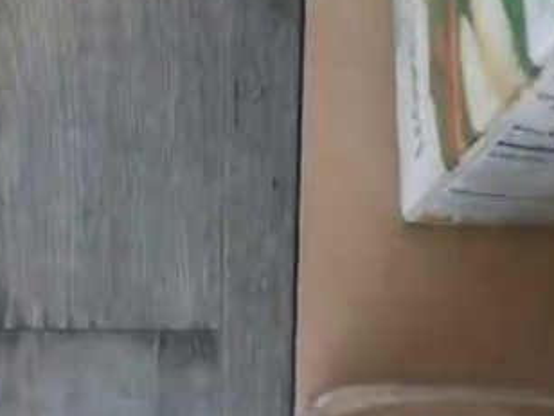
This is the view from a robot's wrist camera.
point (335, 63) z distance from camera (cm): 32.2
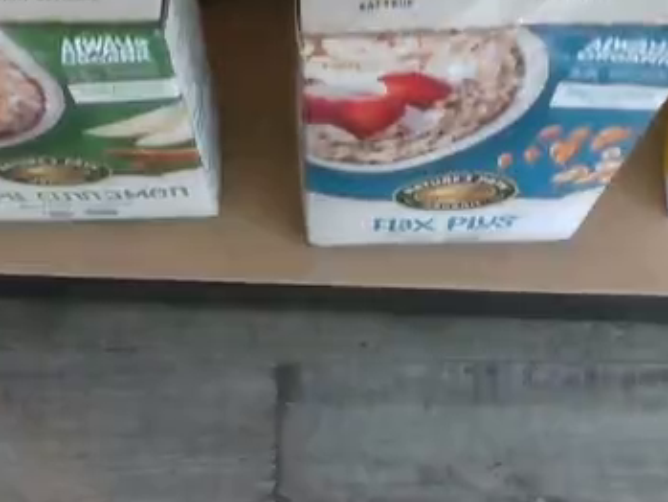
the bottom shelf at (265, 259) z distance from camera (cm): 55.1
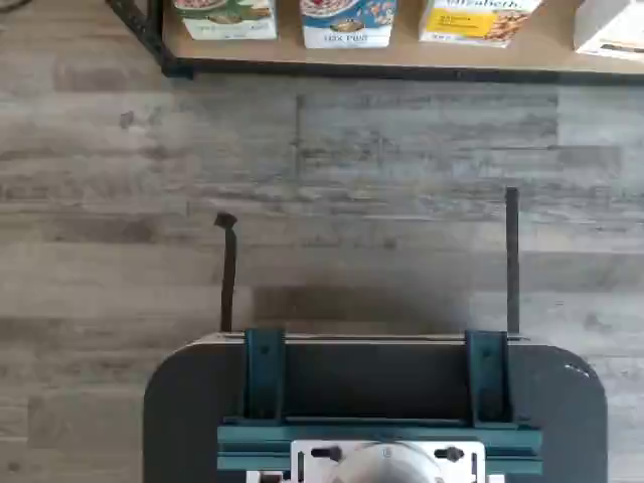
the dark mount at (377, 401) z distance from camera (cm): 59.1
